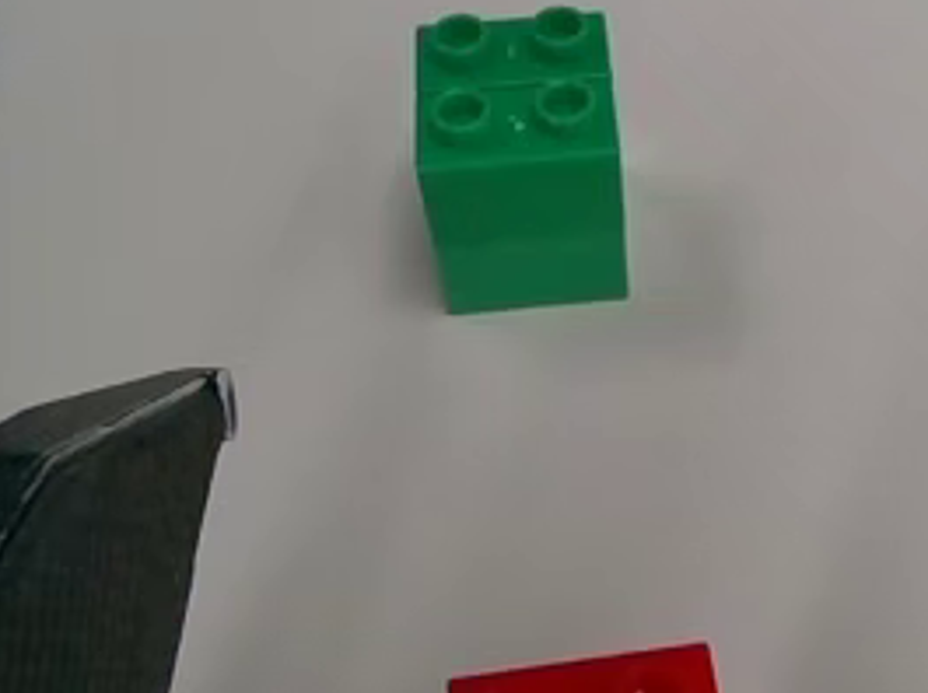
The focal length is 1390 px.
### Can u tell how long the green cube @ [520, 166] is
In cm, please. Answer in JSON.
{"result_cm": 4.5}

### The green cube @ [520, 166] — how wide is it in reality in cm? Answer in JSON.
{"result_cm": 2.8}

